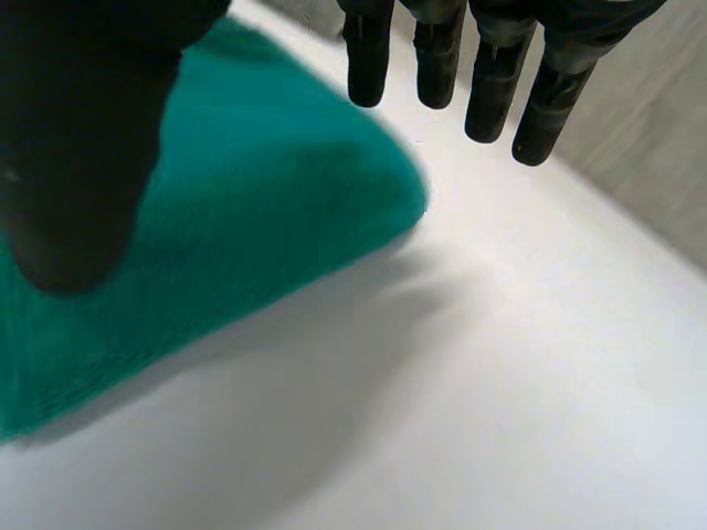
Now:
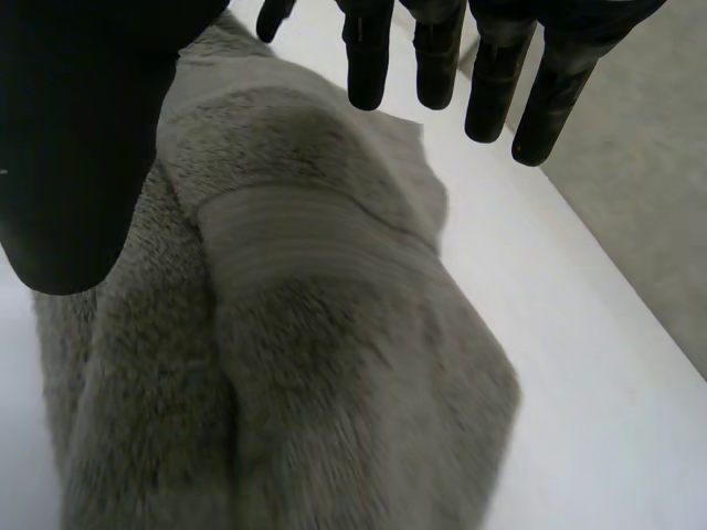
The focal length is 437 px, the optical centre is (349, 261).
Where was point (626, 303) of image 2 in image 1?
[567, 183]
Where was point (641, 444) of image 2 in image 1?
[614, 314]
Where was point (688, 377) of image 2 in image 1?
[642, 238]
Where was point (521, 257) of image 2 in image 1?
[447, 159]
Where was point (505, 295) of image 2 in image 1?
[436, 200]
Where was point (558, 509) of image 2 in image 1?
[545, 409]
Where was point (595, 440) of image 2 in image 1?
[568, 323]
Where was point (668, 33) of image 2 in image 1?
out of view
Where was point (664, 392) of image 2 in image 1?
[623, 258]
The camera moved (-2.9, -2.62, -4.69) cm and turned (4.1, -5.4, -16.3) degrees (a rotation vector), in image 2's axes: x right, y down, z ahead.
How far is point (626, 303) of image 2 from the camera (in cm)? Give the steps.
Same point in image 1: (567, 183)
Lens distortion: small
Without the rotation = (567, 183) rotated by (-4.1, 5.4, 16.3) degrees = (629, 284)
Shift in y = 284 - 303 = -19 px
Pixels from centre = 284 - 261 = 23 px
Depth = (focal length * move down - pixels from centre * move ahead) / shift = (437 * (-2.62) - 23 * (-4.69)) / (-19) = (-1144.94 - (-107.87)) / (-19) = -1037.07 / (-19) = 54.6 cm
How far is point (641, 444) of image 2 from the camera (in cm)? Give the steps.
Same point in image 1: (614, 314)
Lens distortion: small
Without the rotation = (614, 314) rotated by (-4.1, 5.4, 16.3) degrees = (646, 435)
Shift in y = 435 - 444 = -9 px, too small to triangulate
Depth: about 32.9 cm
